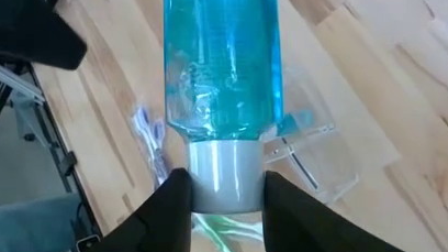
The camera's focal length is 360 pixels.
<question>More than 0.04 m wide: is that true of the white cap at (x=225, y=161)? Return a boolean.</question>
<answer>False</answer>
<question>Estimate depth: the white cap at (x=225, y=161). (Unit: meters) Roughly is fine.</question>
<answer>Approximately 0.10 m</answer>
